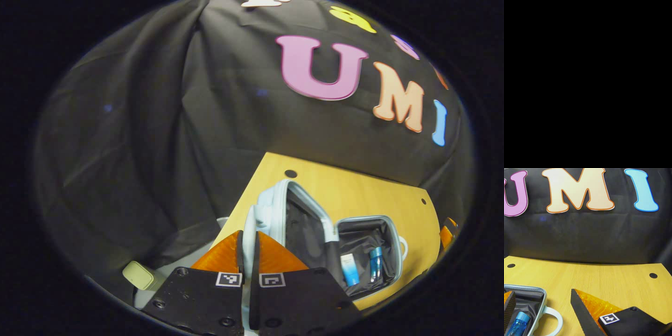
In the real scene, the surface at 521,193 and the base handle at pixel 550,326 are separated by 0.743 m, point to point.
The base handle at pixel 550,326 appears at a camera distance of 0.287 m.
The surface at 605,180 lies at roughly 0.510 m from the camera.
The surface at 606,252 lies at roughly 0.671 m from the camera.
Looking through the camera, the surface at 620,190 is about 0.534 m away.
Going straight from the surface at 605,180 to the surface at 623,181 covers 0.115 m.
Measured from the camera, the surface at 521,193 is 0.484 m away.
